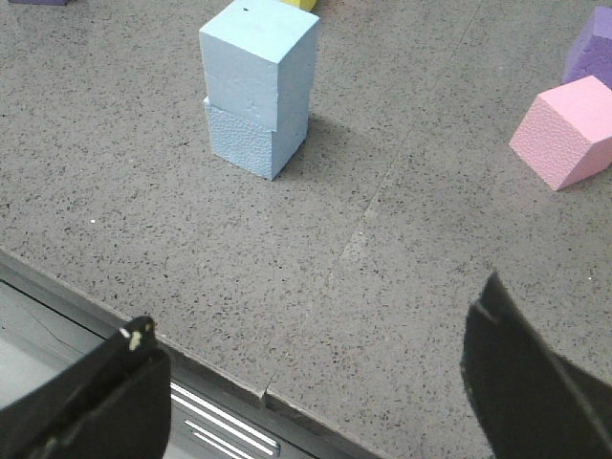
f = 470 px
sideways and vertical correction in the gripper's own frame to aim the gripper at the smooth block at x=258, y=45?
Left 3 centimeters, up 7 centimeters.
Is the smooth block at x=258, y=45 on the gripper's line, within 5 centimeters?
No.
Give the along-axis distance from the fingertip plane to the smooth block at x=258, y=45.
~22 centimeters.
